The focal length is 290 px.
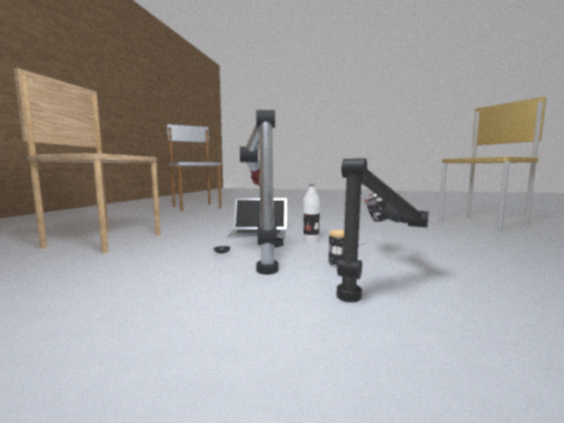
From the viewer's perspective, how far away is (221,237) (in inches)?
66.06

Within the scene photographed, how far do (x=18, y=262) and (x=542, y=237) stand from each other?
263.6cm

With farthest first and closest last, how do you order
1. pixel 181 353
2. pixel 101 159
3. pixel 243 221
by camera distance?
1. pixel 243 221
2. pixel 101 159
3. pixel 181 353

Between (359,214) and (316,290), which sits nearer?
(359,214)

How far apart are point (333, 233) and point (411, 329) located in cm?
49.3

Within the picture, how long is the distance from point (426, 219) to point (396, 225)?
111.7cm

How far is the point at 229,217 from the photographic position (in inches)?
94.40

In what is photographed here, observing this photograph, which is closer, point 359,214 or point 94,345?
point 94,345

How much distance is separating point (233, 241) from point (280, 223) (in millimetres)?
387

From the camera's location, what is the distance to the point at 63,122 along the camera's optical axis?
1541 millimetres

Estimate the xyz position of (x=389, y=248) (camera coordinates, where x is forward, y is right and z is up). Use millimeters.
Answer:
(1442, 535, -181)

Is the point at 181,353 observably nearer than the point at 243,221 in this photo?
Yes

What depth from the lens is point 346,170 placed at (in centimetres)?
82.7

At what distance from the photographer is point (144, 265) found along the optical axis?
46.69 inches

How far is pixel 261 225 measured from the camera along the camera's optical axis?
1.086m

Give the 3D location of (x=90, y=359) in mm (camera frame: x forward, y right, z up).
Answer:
(600, -395, -304)

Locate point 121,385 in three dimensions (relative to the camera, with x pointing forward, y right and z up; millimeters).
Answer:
(526, -291, -315)

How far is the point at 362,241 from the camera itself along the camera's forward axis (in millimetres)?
1586

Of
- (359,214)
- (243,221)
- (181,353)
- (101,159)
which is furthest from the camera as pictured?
(243,221)

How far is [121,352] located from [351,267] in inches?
23.71

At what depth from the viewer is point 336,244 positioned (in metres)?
1.141

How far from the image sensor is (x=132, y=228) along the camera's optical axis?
1938mm

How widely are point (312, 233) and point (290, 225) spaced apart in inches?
20.18
